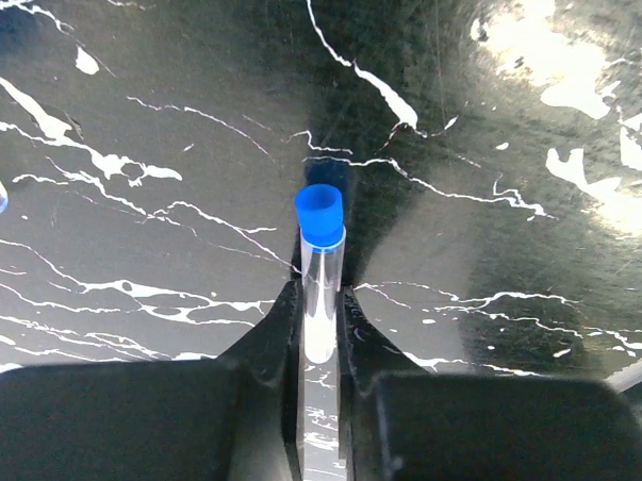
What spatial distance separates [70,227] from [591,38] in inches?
6.29

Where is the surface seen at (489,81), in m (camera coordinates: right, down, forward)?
(0.036, -0.034, 0.087)

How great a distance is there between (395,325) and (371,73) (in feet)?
0.331

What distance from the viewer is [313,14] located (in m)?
0.083

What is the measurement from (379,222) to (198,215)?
0.187 feet

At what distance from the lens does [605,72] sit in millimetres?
82

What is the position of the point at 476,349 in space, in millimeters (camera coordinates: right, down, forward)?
(63, 44, 165)

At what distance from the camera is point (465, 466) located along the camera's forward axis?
0.036m

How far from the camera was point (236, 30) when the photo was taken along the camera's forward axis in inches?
3.45

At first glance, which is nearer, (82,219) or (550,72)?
(550,72)

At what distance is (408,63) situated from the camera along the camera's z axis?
0.285 ft

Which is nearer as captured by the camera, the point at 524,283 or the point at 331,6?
the point at 331,6

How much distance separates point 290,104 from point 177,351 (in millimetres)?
156

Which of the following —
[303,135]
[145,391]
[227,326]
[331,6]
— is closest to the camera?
[145,391]

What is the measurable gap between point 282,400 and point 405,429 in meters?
0.021

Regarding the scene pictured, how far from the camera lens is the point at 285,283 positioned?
15.2 cm

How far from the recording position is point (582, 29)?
0.077 metres

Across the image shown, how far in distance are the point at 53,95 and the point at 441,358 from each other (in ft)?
0.533

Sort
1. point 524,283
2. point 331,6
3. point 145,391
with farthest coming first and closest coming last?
point 524,283 > point 331,6 > point 145,391

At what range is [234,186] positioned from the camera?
121 mm

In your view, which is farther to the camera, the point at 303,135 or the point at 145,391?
the point at 303,135

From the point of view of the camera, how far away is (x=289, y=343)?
91 millimetres

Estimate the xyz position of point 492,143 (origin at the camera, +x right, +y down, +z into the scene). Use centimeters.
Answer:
(4.1, -2.3, 9.7)
